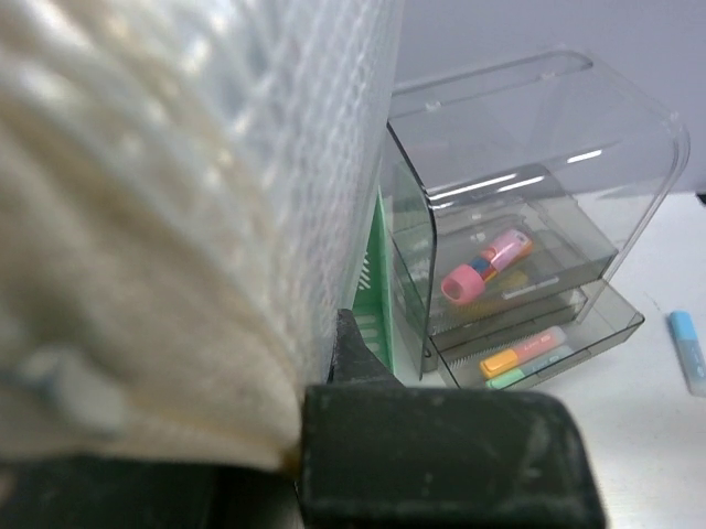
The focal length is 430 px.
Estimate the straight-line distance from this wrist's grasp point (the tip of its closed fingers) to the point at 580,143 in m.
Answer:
0.340

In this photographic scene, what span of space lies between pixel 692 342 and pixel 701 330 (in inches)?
1.61

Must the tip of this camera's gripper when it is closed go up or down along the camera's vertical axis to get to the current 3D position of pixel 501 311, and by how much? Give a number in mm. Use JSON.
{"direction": "down", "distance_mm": 34}

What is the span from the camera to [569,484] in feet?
0.099

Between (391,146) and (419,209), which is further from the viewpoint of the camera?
(391,146)

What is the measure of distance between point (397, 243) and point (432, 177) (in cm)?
11.3

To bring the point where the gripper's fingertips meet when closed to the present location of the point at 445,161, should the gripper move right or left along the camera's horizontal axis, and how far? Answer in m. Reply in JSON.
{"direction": "right", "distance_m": 0.094}

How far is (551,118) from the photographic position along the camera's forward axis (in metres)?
0.406

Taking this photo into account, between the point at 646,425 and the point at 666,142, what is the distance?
34.8 centimetres

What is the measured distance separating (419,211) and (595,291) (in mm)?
321

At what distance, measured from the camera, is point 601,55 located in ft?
1.877

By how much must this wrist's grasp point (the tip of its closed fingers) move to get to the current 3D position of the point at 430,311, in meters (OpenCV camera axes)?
(0.099, 0.030, 0.323)

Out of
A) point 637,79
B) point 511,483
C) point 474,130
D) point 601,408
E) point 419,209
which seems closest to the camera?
point 511,483

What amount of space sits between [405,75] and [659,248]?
49.3cm

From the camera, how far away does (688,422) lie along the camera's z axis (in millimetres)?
524

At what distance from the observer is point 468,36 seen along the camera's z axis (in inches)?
21.63

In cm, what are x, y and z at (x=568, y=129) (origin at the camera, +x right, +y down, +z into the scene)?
(20.5, -12.8, 39.3)

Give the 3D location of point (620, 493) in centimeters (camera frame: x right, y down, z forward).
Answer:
(31.2, 25.5, 48.5)

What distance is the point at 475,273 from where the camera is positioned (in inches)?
19.95

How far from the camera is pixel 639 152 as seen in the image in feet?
1.254

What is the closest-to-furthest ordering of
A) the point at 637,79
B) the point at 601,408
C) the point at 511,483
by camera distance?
the point at 511,483
the point at 601,408
the point at 637,79

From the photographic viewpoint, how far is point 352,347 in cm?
10.4

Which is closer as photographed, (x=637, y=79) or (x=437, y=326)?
(x=437, y=326)

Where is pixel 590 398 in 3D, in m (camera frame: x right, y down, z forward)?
(0.317, 0.167, 0.553)

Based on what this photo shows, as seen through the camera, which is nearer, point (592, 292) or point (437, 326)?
point (437, 326)

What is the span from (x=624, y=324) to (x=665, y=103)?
350 mm

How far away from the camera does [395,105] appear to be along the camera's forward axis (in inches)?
17.20
